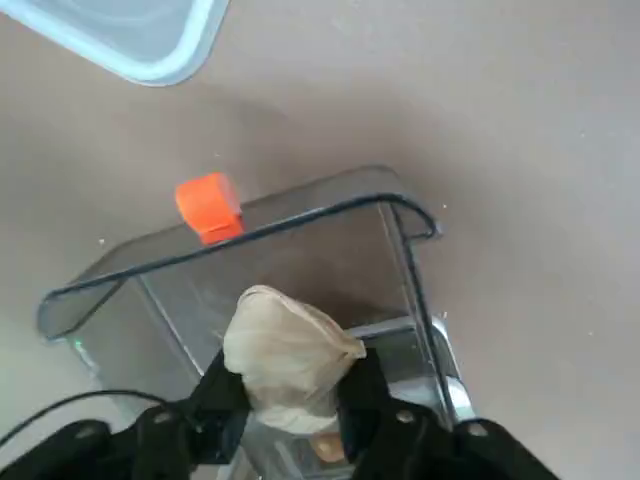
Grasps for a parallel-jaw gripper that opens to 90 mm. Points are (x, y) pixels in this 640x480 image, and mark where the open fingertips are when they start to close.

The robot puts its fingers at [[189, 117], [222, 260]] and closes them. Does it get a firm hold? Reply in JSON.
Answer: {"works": true}

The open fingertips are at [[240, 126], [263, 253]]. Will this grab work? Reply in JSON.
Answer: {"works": true}

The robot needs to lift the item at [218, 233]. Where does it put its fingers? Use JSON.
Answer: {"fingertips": [[240, 129], [267, 250]]}

